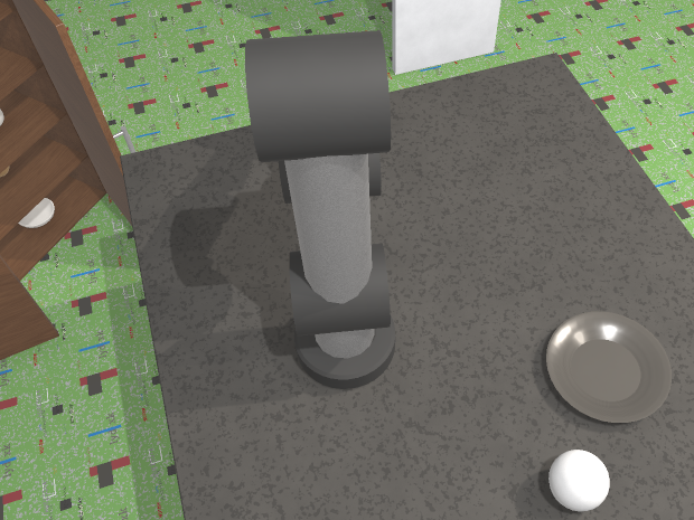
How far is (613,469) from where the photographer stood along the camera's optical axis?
84.6cm

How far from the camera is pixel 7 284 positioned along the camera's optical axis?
1.535 m

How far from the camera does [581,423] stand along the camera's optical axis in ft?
2.888

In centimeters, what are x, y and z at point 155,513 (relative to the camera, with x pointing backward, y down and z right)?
(-148.3, 50.7, -38.2)

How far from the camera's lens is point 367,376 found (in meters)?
0.906

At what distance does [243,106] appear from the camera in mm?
2152

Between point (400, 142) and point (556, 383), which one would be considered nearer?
point (556, 383)

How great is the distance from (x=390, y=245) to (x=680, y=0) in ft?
6.185

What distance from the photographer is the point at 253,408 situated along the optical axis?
0.916 m

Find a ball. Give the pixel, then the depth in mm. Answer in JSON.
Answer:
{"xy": [579, 480], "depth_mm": 777}

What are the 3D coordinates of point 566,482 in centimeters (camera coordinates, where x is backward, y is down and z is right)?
(-78.3, 24.4, 24.0)

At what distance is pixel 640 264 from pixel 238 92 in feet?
4.863

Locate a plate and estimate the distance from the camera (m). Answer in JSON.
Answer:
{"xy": [609, 367], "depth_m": 0.917}

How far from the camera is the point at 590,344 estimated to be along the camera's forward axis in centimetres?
93.7

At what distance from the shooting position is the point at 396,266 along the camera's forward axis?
1.029 metres

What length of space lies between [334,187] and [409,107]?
617 millimetres

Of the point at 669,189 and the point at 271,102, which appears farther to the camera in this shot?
the point at 669,189

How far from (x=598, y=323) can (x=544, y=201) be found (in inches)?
8.85

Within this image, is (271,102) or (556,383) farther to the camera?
(556,383)
